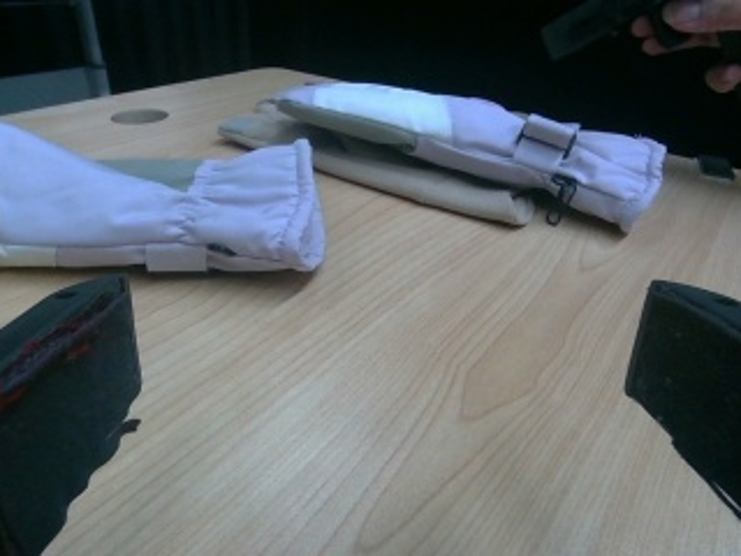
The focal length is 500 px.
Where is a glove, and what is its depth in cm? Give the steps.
Location: (531, 154)
Opposite edges: (338, 83), (656, 191)
Size in pixels = √((656 - 338)² + (191 - 83)²) = 336 px
Physical size ≈ 20.5 cm
Distance = focal length × physical size / size in pixels = 500 × 20.5 / 336 = 30.5 cm
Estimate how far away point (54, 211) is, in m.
0.22
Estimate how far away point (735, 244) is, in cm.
28.2
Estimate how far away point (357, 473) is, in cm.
15.1
